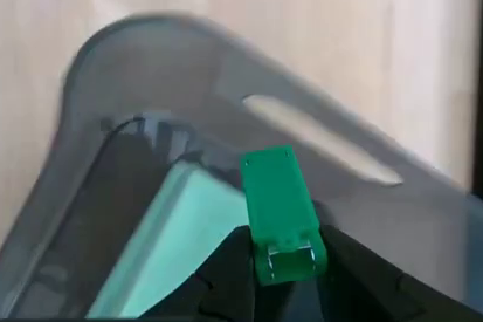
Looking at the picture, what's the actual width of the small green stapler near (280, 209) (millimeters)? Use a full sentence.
For the small green stapler near (280, 209), the width is 17 millimeters.

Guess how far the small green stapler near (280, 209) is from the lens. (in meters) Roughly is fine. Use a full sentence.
The small green stapler near (280, 209) is at a depth of 0.10 meters.

